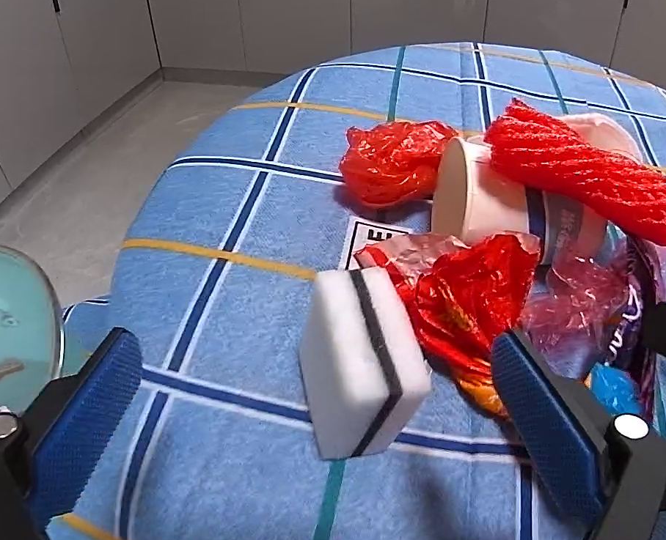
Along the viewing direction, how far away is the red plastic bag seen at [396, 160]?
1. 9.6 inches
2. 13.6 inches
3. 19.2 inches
1
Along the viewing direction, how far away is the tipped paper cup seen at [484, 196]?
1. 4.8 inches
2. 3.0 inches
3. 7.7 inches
3
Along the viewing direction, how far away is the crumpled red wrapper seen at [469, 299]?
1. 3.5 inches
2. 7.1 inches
2
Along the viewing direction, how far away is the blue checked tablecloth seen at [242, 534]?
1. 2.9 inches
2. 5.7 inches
2
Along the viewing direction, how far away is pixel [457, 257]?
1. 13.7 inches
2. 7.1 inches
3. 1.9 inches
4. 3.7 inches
2
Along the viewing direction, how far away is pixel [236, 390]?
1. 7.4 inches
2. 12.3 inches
1
